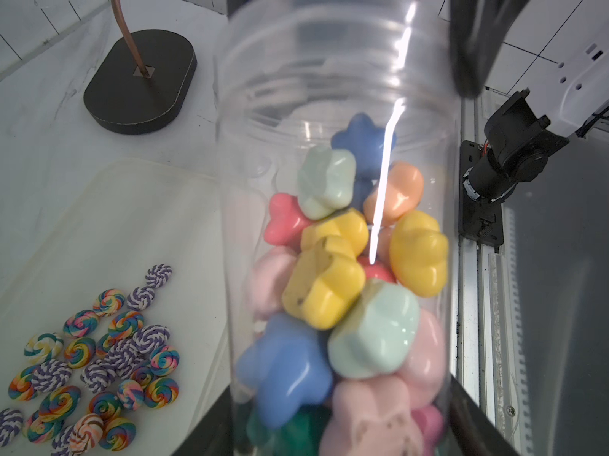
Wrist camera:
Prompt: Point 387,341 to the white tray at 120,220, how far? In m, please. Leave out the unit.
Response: 0.370

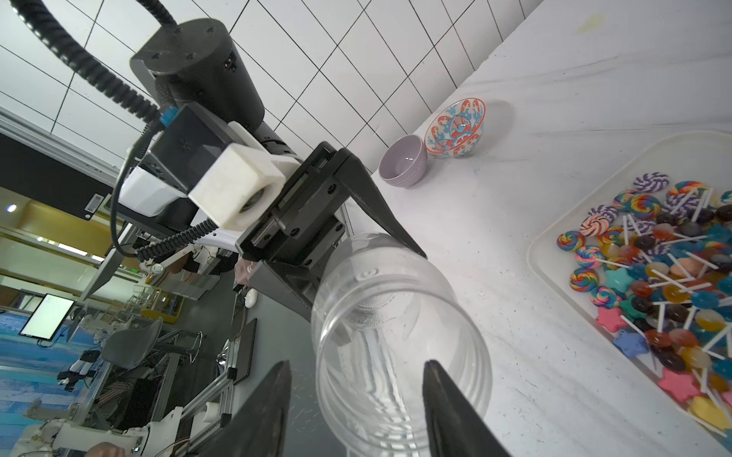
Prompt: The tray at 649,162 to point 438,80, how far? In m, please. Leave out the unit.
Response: 0.473

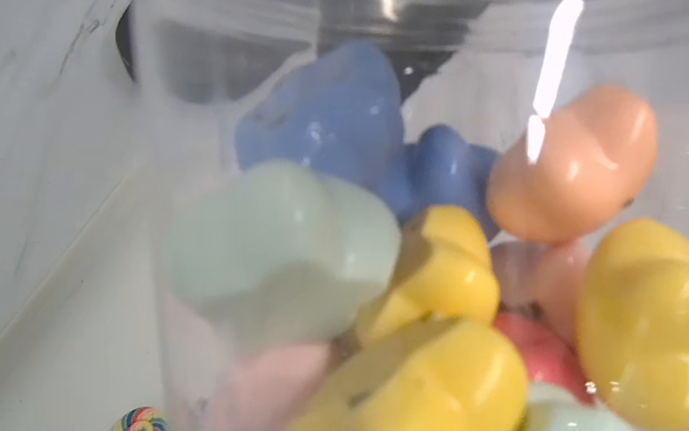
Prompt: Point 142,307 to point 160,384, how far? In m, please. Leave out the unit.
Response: 0.047

